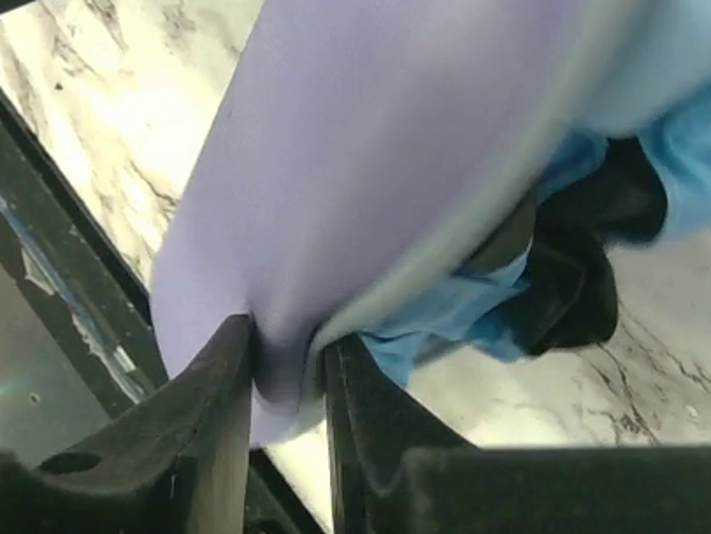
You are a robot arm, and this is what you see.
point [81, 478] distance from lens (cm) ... 6.8
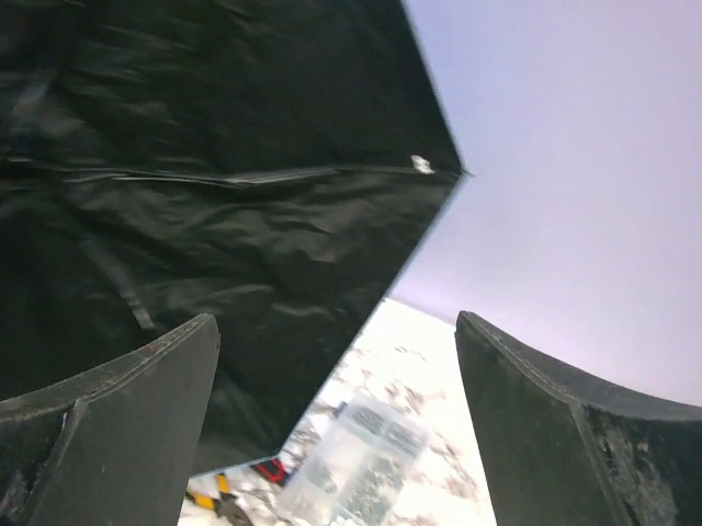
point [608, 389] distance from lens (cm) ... 7.9
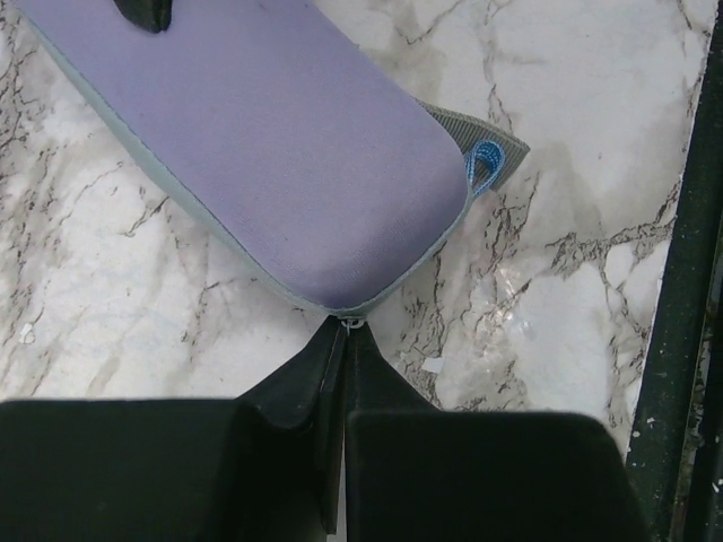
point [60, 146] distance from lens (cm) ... 17.5
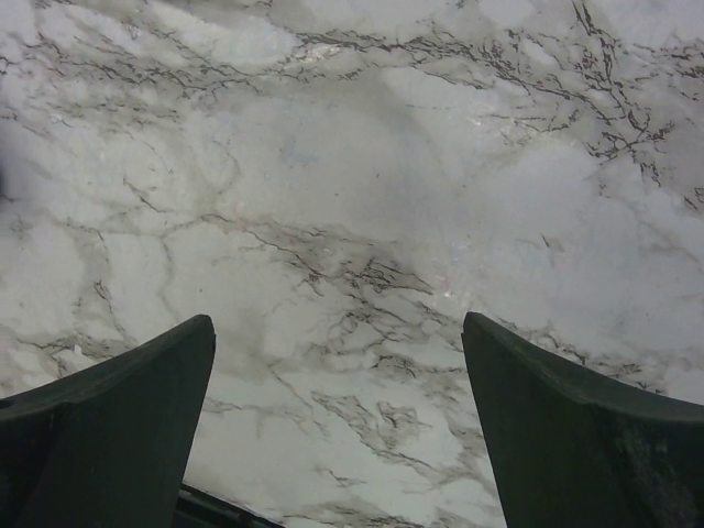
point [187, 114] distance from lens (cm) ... 23.0
